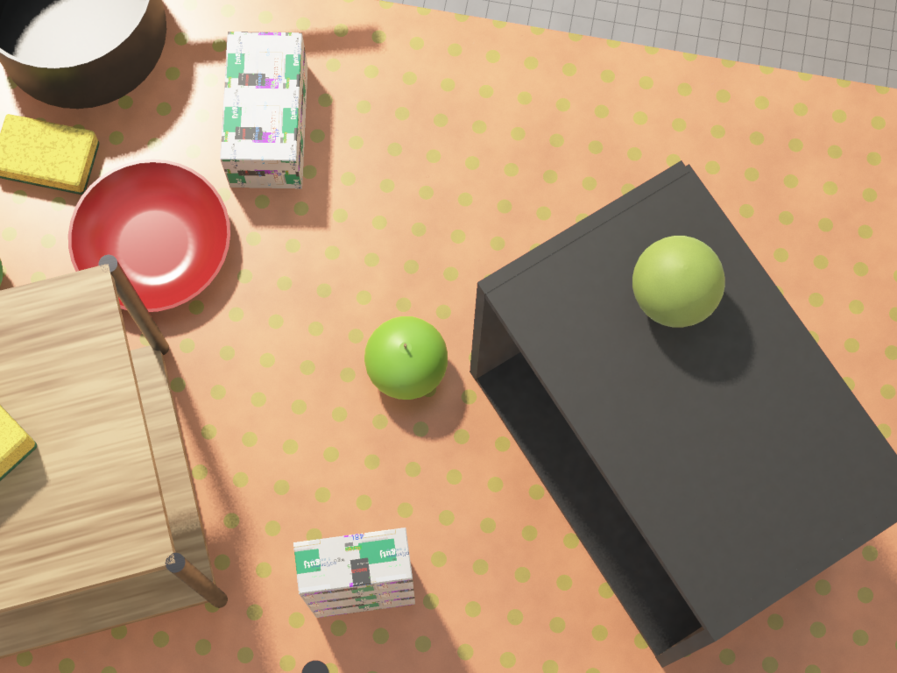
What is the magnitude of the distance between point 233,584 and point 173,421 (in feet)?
0.508

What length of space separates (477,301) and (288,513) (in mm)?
309

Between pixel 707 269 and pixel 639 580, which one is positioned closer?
pixel 707 269

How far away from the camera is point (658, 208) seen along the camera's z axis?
1196mm

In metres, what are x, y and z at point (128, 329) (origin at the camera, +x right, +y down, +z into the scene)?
(-0.294, -0.006, 1.446)

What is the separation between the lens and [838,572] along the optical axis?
4.563ft

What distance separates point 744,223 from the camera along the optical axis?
147.9cm

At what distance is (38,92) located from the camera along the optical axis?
1.482 m

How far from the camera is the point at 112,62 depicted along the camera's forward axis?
4.721 ft

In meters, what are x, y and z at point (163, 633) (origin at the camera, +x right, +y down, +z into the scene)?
(-0.249, 0.259, 1.372)

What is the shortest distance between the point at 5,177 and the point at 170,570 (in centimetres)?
51.1

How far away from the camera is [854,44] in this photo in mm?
2485

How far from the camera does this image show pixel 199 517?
1.389 m

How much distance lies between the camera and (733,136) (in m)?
1.503

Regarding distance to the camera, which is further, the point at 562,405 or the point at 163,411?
the point at 163,411

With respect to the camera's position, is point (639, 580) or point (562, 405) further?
point (639, 580)

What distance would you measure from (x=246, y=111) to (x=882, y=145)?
60.3cm
